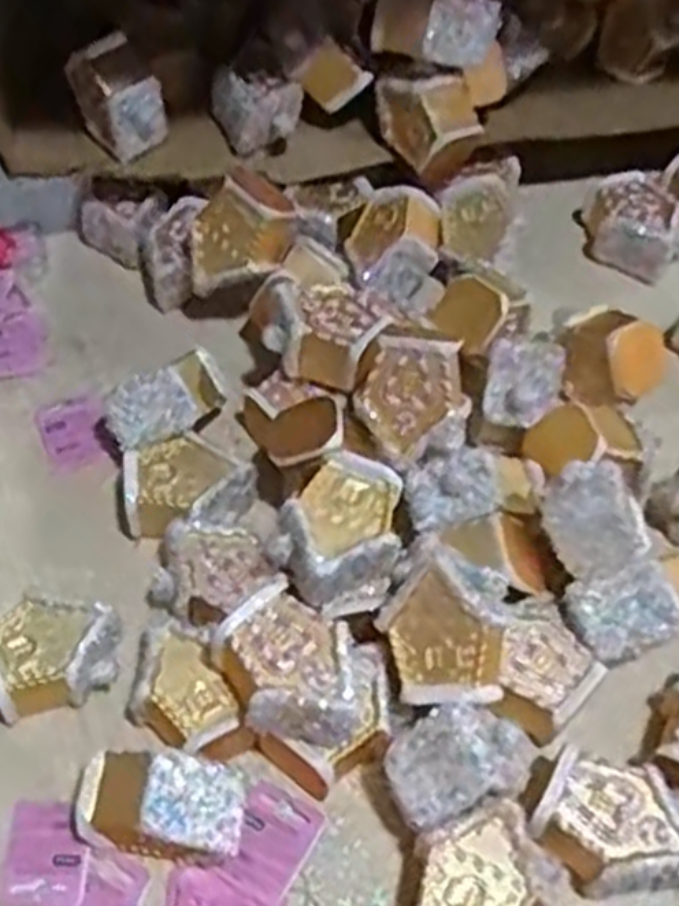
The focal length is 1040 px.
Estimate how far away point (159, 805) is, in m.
0.526
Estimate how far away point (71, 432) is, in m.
0.743
